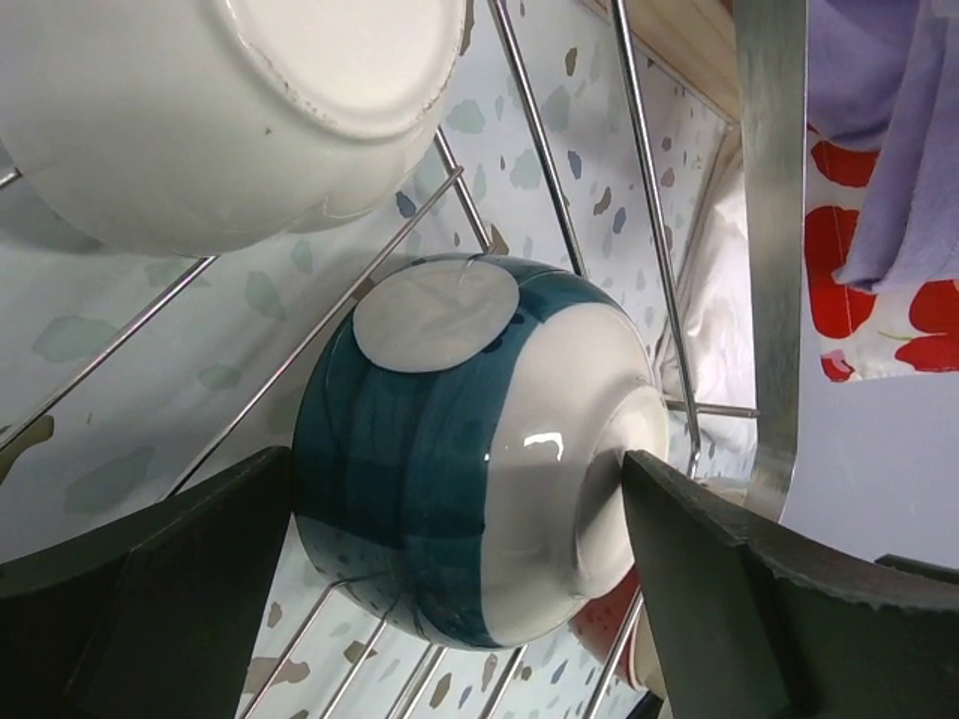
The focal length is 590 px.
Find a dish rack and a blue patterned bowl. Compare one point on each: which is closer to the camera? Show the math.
Dish rack: at (408, 697), depth: about 24.7 cm
Blue patterned bowl: at (481, 396), depth: about 12.4 cm
Comparison: 12.4 < 24.7
Closer: blue patterned bowl
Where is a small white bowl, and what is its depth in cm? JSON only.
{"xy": [195, 128], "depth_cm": 8.3}
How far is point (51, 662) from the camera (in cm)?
6.5
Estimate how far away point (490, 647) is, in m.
0.142
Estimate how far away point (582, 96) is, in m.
0.261
